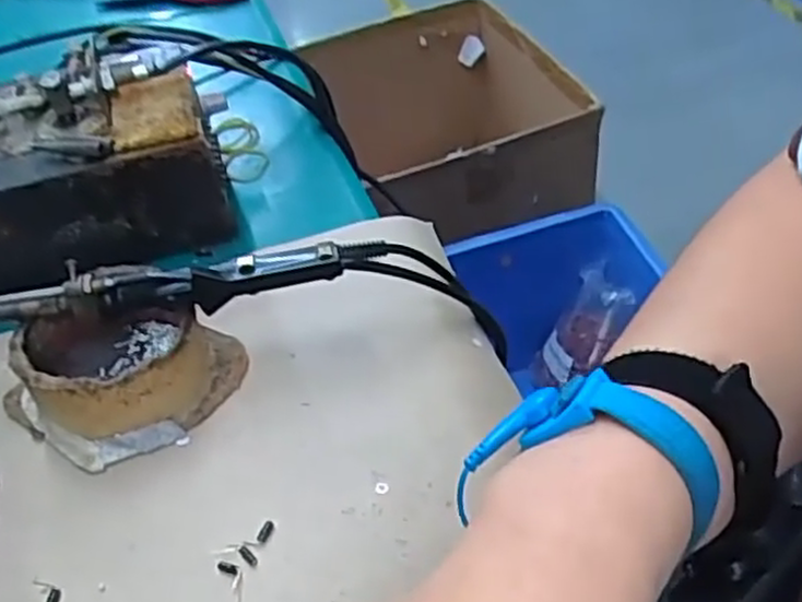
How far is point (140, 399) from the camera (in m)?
0.37
